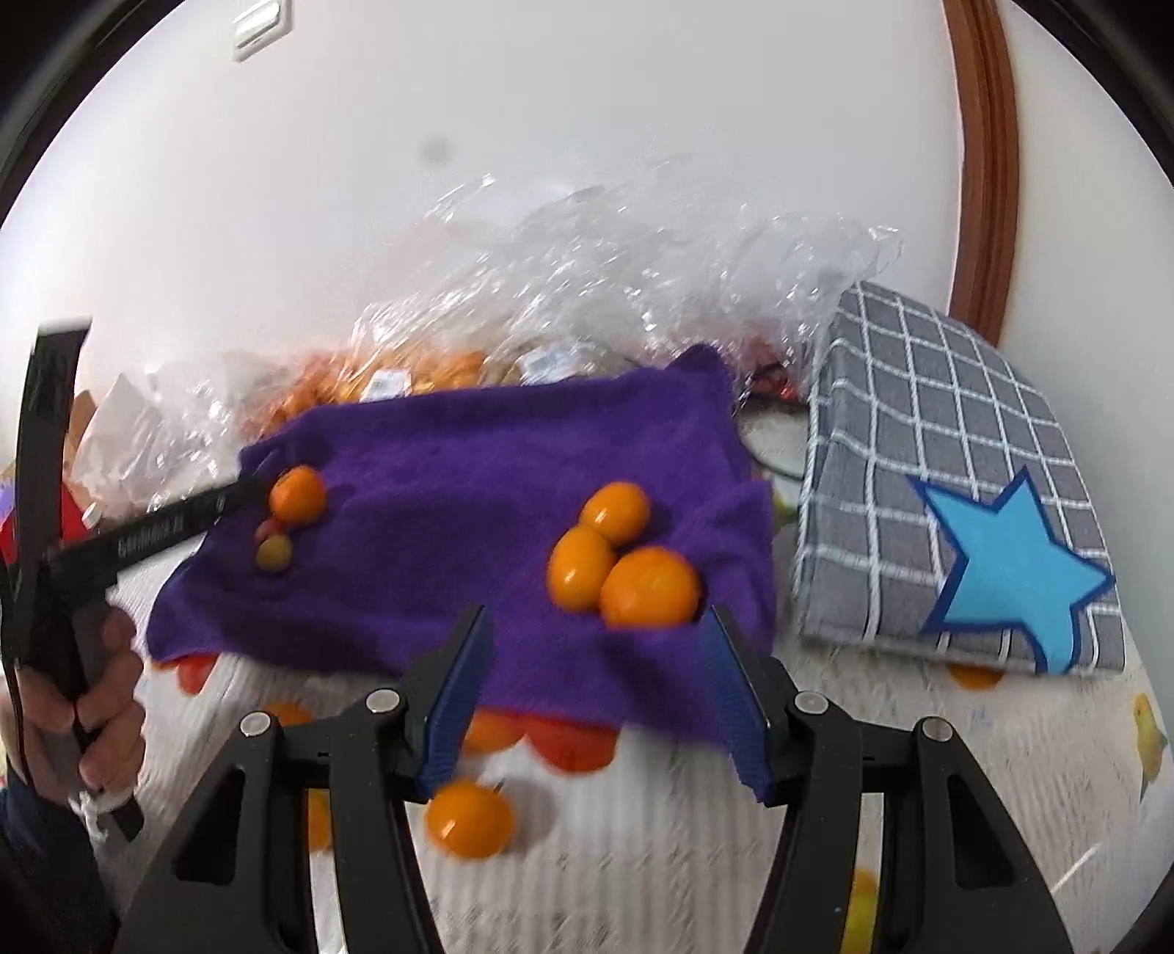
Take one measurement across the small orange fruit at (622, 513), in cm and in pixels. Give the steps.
Actual span ~ 3.1 cm
Endpoints: (594, 495), (645, 528)
Apparent span = sqrt((645 - 594)**2 + (528 - 495)**2) = 61 px
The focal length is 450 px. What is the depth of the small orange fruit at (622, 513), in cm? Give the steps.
Depth = focal length * actual span / apparent span = 450 * 3.1 / 61 = 22.9 cm
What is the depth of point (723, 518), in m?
0.194
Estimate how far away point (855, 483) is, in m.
0.232
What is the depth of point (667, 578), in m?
0.180
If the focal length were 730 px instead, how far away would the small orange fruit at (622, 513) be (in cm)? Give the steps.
Depth = focal length * actual span / apparent span = 730 * 3.1 / 61 = 37.1 cm
